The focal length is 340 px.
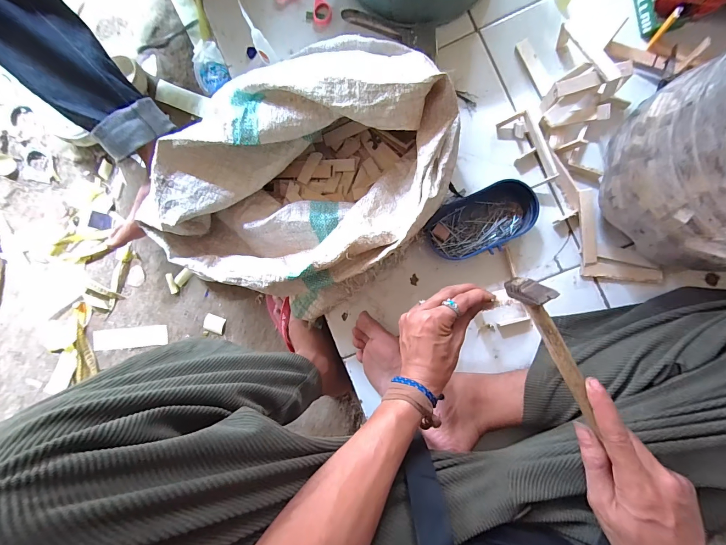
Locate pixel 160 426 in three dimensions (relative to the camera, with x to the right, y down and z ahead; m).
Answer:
(-0.157, 0.119, 0.261)

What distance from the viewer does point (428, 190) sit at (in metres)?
0.397

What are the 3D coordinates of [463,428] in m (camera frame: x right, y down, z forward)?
(0.134, 0.209, 0.448)

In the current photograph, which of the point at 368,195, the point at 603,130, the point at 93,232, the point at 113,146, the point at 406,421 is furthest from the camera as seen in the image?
the point at 93,232

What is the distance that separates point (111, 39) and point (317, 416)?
0.900m

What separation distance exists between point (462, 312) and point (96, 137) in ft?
2.077

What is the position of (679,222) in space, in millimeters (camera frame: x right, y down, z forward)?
(346, -55, 367)

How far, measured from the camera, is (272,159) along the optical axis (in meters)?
0.472

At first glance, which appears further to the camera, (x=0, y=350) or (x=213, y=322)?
(x=0, y=350)

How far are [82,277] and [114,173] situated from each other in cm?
25.5

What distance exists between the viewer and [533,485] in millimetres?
343

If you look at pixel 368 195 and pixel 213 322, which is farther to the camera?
pixel 213 322

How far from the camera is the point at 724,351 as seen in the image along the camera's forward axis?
365 mm

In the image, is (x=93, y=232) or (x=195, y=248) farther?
(x=93, y=232)

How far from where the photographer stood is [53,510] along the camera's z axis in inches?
7.25

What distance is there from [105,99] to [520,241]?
705 mm

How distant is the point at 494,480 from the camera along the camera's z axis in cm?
34.6

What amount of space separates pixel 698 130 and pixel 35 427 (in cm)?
58.4

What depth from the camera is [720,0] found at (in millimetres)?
456

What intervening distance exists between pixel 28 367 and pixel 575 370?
108.6 cm

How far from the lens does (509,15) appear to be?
52.8cm

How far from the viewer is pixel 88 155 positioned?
0.766 meters

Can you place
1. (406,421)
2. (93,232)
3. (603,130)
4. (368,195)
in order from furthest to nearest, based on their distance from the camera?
(93,232), (603,130), (368,195), (406,421)
